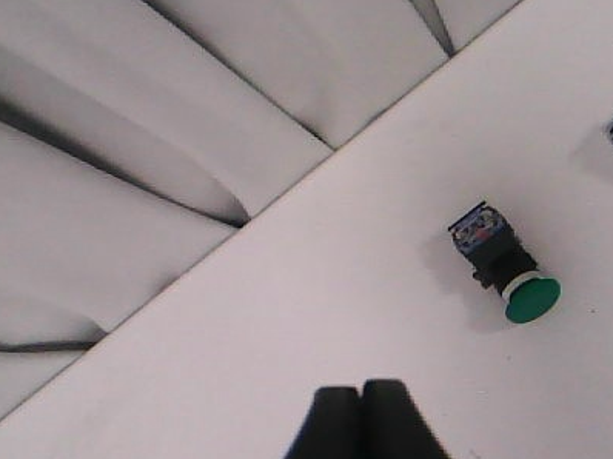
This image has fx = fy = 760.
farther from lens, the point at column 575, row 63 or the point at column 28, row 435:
the point at column 28, row 435
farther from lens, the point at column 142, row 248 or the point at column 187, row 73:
the point at column 142, row 248
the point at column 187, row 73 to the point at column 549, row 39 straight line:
10.7 inches
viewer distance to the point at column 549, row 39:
21.6 inches
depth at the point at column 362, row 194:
23.2 inches
